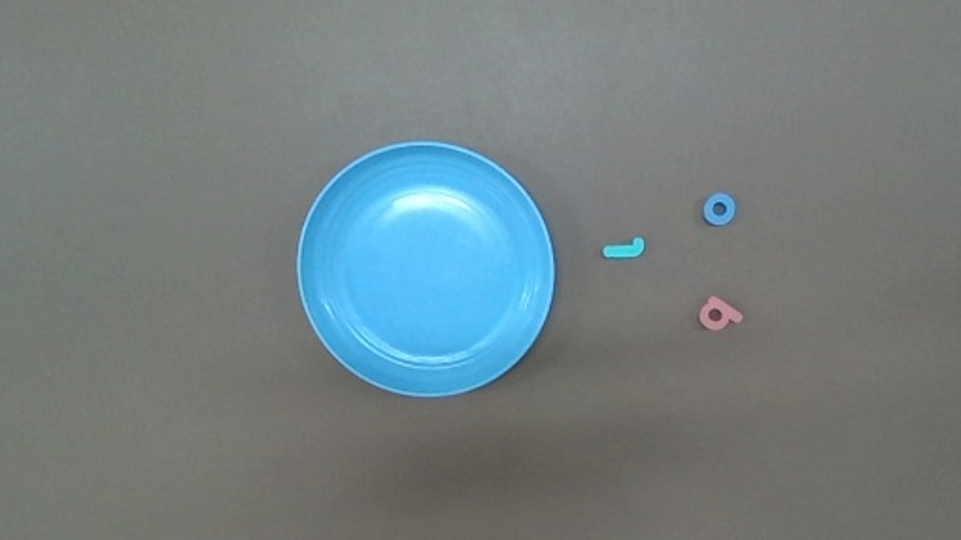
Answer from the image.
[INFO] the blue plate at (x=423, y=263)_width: 20 centimetres
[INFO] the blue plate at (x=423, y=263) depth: 58 centimetres
